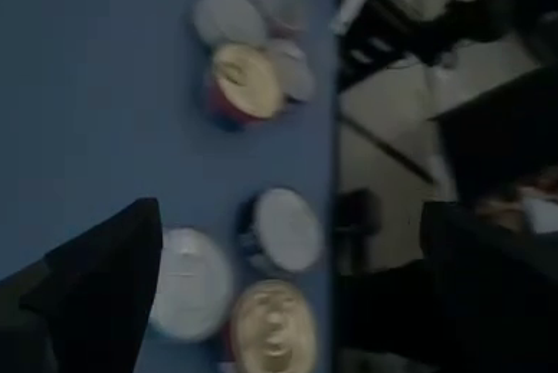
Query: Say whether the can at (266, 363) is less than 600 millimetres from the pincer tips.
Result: Yes
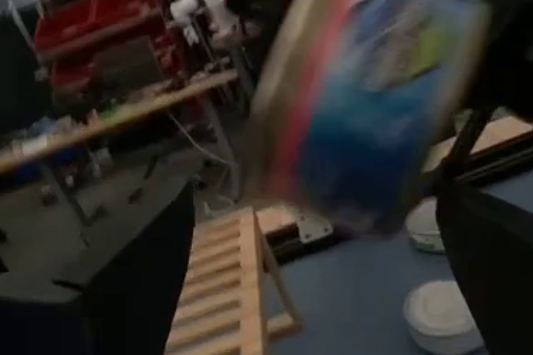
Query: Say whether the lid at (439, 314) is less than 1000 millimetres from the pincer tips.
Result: Yes
